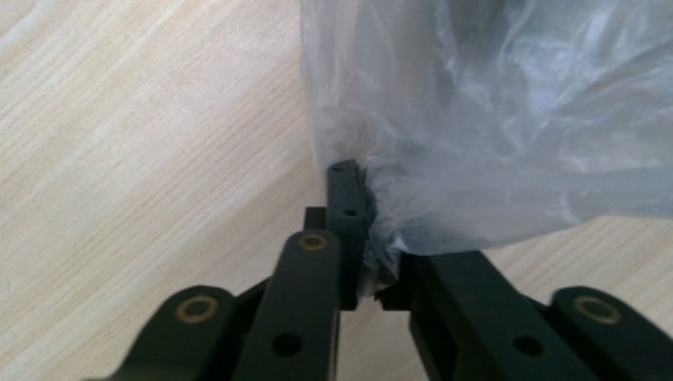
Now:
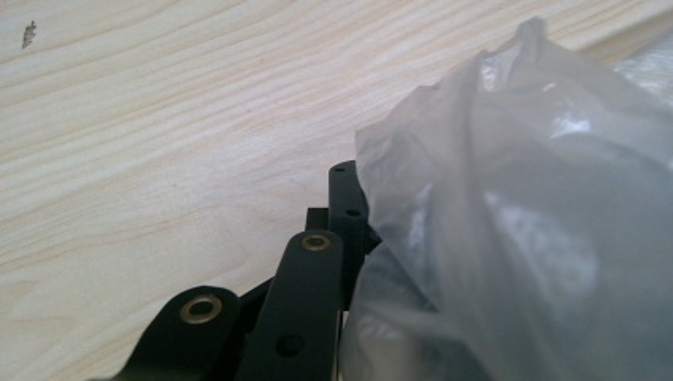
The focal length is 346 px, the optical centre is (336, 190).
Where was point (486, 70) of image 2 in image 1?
out of view
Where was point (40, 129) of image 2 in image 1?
out of view
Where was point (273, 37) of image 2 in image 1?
out of view
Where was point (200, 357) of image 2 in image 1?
on the gripper
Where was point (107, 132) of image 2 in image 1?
out of view
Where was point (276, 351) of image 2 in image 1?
on the gripper
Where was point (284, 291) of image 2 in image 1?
on the gripper
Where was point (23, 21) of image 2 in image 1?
out of view
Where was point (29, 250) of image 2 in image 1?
out of view
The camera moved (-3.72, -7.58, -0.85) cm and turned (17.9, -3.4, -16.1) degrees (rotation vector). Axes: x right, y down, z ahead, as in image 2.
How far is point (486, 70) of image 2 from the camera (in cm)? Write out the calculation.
Match in image 1: out of view, so can't triangulate
Estimated depth ≈ 16.4 cm
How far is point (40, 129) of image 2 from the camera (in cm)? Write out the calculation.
Match in image 1: out of view, so can't triangulate
Estimated depth ≈ 15.9 cm
